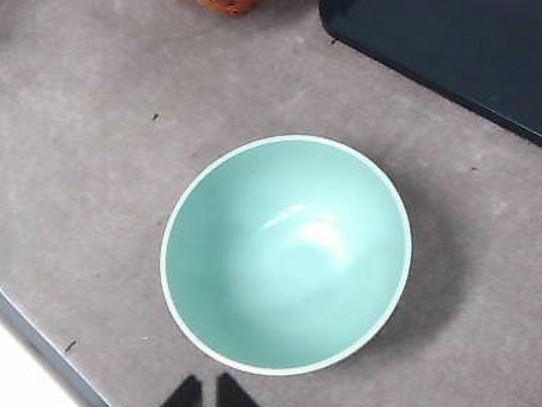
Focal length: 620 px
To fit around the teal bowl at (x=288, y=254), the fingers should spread 0.127 m.
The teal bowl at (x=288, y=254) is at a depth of 0.354 m.
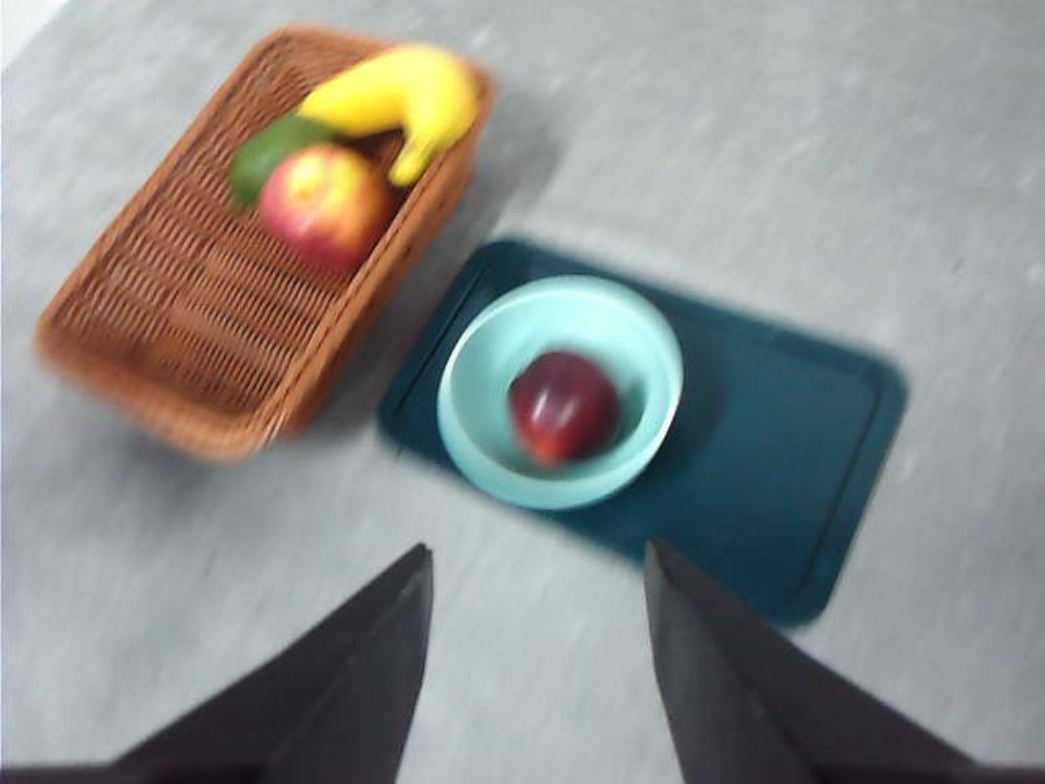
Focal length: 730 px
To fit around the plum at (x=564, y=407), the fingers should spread 0.055 m.
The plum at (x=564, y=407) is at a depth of 0.361 m.
